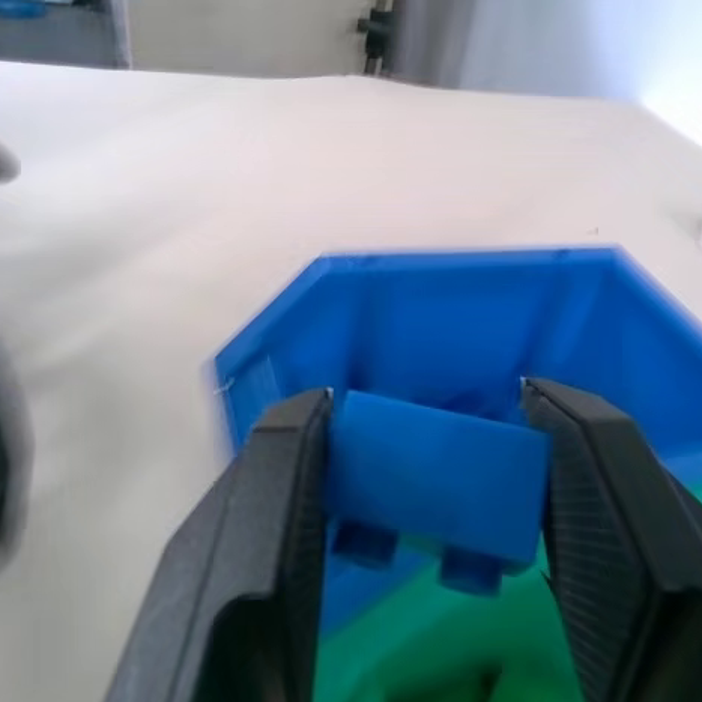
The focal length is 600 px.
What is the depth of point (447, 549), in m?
0.083
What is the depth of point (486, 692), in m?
0.174
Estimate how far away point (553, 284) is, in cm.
26.1
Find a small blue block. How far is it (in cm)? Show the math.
Pixel: (451, 480)
Edges: (329, 473), (540, 518)
Apparent span = √((540 - 329)² + (518 - 473)²) = 216 px
Physical span ≈ 3.0 cm
Depth = focal length × physical span / apparent span = 600 × 3.0 / 216 = 8.3 cm
